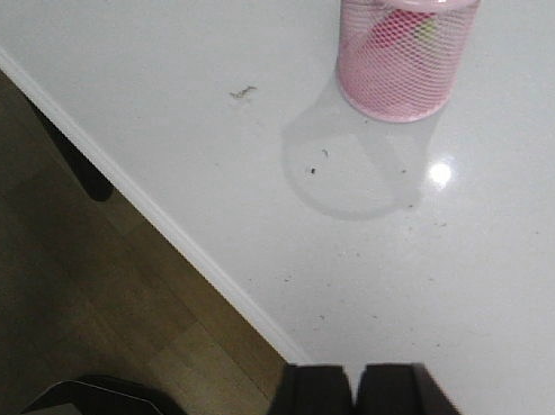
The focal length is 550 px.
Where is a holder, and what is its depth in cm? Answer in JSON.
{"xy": [405, 57], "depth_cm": 31.2}
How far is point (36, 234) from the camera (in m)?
1.170
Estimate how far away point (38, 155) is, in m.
1.241
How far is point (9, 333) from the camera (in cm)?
108.9
